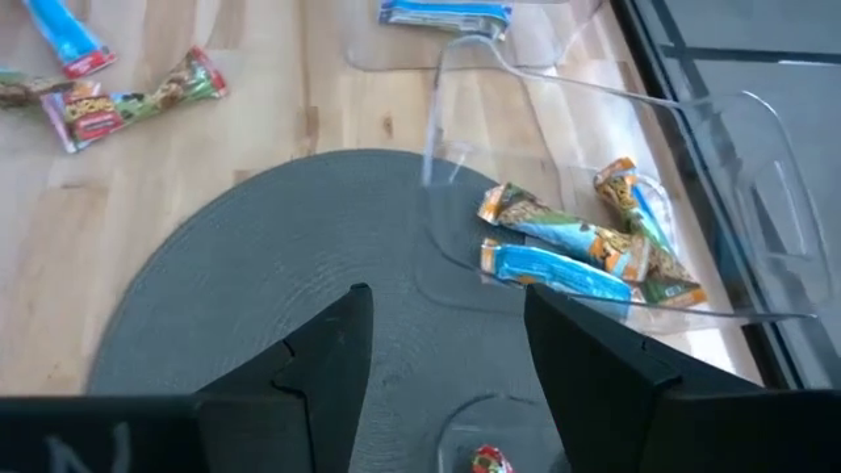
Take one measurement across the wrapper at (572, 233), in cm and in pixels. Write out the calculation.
True size ≈ 13.5 cm
Endpoints: (485, 198), (648, 264)
Size in the image = sqrt((648 - 485)^2 + (264 - 198)^2) = 176 px
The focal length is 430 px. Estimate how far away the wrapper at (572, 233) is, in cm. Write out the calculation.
Distance = focal length * true size / size in the image = 430 * 13.5 / 176 = 33.0 cm
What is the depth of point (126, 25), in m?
0.381
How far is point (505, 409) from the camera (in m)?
0.295
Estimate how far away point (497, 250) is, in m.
0.319
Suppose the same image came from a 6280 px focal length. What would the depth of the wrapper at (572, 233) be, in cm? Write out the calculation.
Distance = focal length * true size / size in the image = 6280 * 13.5 / 176 = 481.7 cm
